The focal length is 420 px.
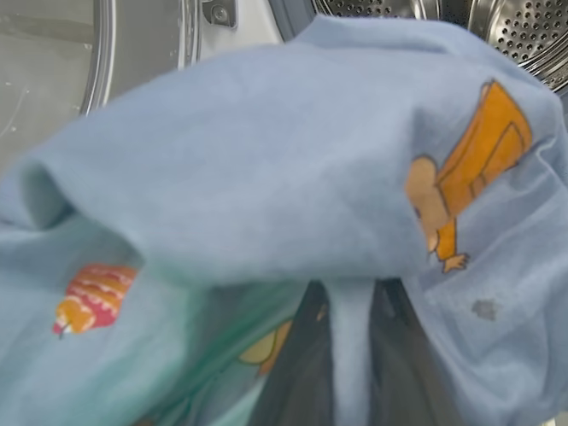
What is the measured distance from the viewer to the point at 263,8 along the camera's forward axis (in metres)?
0.335

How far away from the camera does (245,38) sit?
35.6cm

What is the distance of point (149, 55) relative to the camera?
21.8 centimetres

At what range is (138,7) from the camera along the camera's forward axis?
205 mm

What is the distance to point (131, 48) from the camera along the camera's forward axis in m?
0.221
